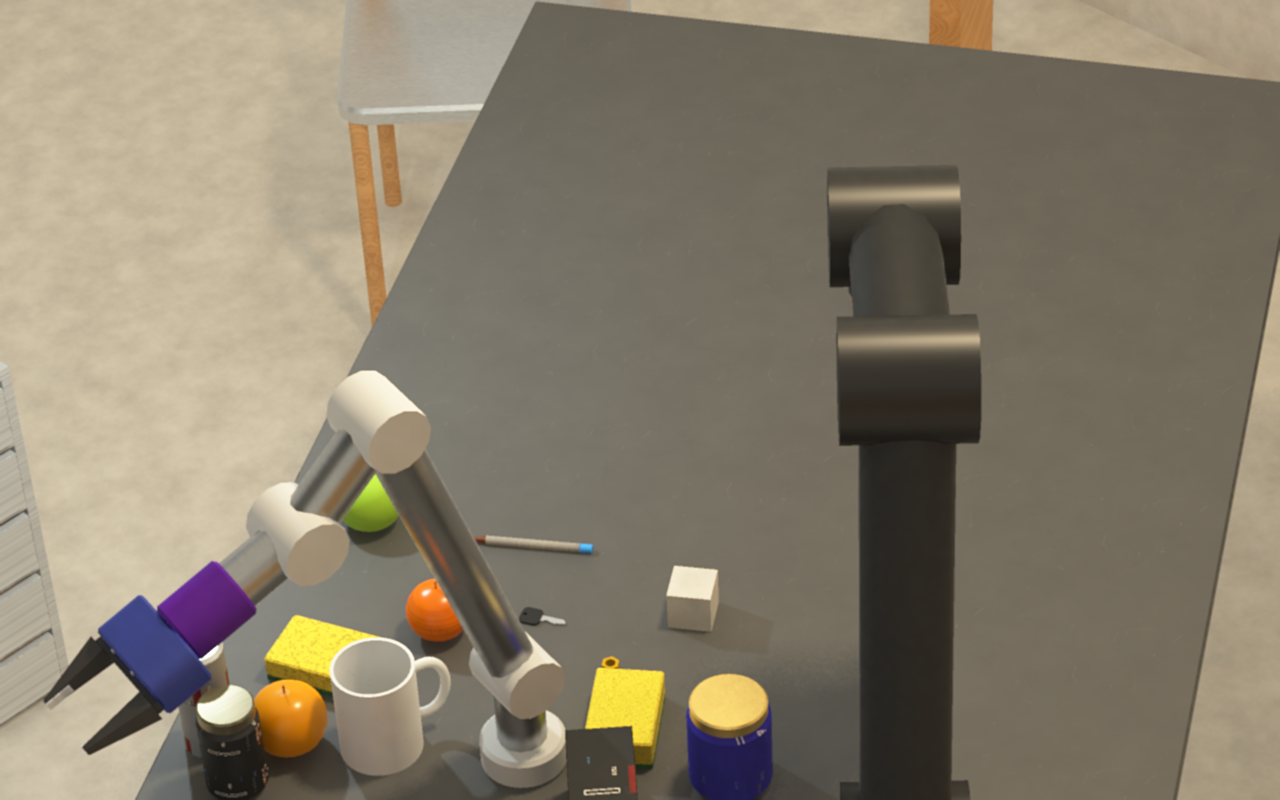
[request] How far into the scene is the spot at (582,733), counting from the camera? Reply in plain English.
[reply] The camera sees the spot at (582,733) at a depth of 3.30 m.
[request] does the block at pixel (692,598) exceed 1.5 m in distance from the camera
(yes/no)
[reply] yes
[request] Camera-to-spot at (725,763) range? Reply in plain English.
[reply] By my estimate, the spot at (725,763) is 3.29 m from the camera.
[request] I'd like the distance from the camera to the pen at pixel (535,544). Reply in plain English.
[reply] The range from the camera to the pen at pixel (535,544) is 3.62 m.
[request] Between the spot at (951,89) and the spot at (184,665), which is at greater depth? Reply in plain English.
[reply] Of the spot at (951,89) and the spot at (184,665), the more distant from the viewpoint is the spot at (951,89).
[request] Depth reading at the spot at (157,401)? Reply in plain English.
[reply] Relative to the camera, the spot at (157,401) sits at a depth of 5.31 m.
